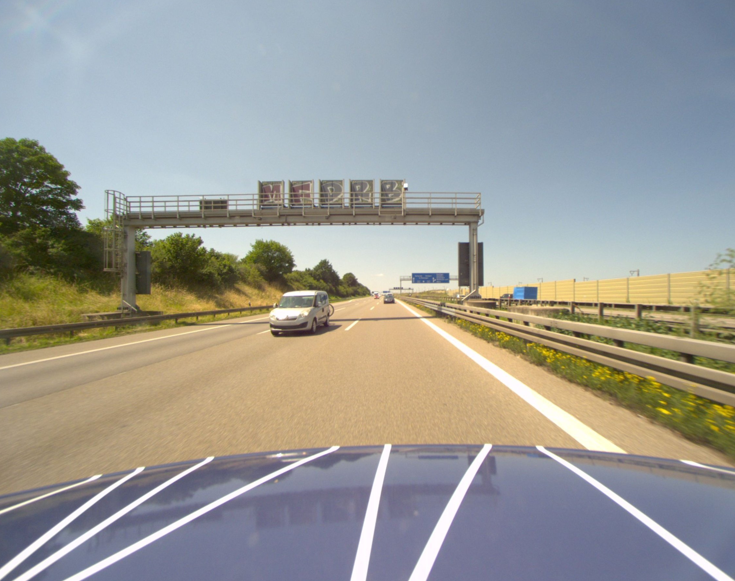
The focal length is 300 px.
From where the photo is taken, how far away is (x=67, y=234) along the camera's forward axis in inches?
927

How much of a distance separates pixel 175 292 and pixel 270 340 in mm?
21118

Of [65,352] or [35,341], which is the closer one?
[65,352]

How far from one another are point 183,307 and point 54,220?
9819mm

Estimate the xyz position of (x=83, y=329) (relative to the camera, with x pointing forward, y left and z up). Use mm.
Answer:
(13382, 11902, -1675)

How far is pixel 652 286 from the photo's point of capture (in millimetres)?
29161

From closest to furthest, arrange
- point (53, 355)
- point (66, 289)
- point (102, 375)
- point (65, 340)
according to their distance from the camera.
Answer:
point (102, 375), point (53, 355), point (65, 340), point (66, 289)

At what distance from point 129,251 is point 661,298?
45420mm

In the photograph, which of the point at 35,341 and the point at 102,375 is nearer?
the point at 102,375

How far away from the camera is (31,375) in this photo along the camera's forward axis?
25.0ft

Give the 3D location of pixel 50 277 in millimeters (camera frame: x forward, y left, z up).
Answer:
(19597, 19246, 770)

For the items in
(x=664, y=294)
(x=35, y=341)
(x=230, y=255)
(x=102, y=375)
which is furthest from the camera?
(x=230, y=255)

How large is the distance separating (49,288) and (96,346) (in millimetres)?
10401

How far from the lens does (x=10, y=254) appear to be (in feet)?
61.0

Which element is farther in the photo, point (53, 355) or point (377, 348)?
point (53, 355)

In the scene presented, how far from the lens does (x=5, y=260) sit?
60.2ft

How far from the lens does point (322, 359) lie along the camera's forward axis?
7842 mm

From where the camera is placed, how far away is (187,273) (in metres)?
31.3

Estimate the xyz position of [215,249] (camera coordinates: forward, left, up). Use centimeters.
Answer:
(4341, 2107, 568)

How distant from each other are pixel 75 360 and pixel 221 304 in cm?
2266

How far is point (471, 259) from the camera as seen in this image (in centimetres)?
1736

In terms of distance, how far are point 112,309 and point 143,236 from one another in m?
16.1

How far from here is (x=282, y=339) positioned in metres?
11.9
